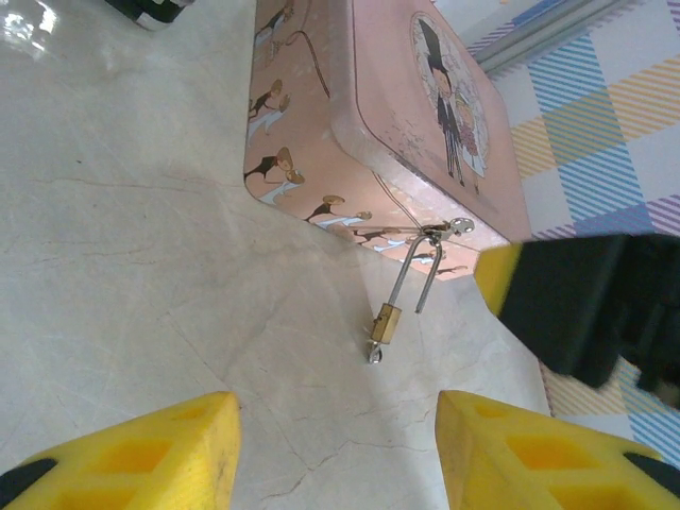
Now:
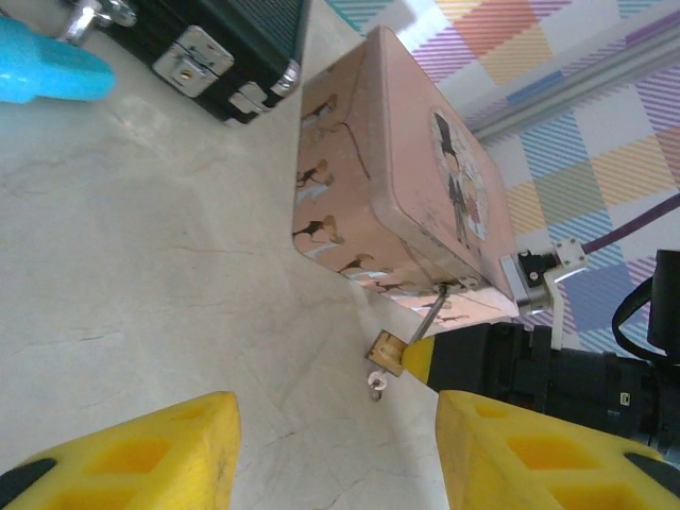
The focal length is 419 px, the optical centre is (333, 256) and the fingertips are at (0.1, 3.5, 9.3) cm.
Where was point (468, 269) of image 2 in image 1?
[461, 209]
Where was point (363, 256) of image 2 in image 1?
[332, 198]
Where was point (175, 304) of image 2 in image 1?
[64, 252]
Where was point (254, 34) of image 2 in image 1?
out of view
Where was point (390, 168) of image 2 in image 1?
[354, 79]
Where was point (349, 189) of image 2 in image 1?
[306, 113]
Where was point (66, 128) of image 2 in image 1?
out of view
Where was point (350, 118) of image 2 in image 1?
[307, 23]
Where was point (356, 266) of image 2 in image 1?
[326, 211]
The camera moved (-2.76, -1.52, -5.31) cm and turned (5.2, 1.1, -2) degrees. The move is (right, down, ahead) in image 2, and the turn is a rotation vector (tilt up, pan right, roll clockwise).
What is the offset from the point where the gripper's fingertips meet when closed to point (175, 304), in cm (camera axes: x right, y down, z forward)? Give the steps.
Same point in image 1: (64, 252)
Lens distortion: small
Corrected for the turn = (64, 252) rotated by (-5.2, -1.1, 2) degrees = (52, 281)
Parallax in x = 52 − 175 = -123 px
Pixels from centre = 52 − 333 = -281 px
Depth = (focal length × move right − pixels from centre × move ahead) ÷ parallax = (419 × (-2.76) − (-281) × (-5.31)) ÷ (-123) = (-1156.44 − 1492.11) ÷ (-123) = -2648.55 ÷ (-123) = 21.5 cm
Right of the camera = (x − centre x) × depth ÷ focal length = (175 − 333) × 21.5 ÷ 419 = -8.1 cm
Down from the camera = (y − centre y) × depth ÷ focal length = (304 − 256) × 21.5 ÷ 419 = 2.5 cm
From the fingertips = (right, down, depth) − fingertips = (-8.1, 2.5, 21.5) − (0.1, 3.5, 9.3) = (-8.2, -1.0, 12.2) cm
If I closed now, would that point be between the fingertips? no
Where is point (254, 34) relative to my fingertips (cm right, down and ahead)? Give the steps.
Same point in image 1: out of view, so can't triangulate
Depth ≈ 22.1 cm
Right of the camera = (x − centre x) × depth ÷ focal length = (254 − 333) × 22.1 ÷ 419 = -4.2 cm
Down from the camera = (y − centre y) × depth ÷ focal length = (34 − 256) × 22.1 ÷ 419 = -11.7 cm
From the fingertips = (right, down, depth) − fingertips = (-4.2, -11.7, 22.1) − (0.1, 3.5, 9.3) = (-4.3, -15.2, 12.8) cm
If I closed now, would that point be between the fingertips? no
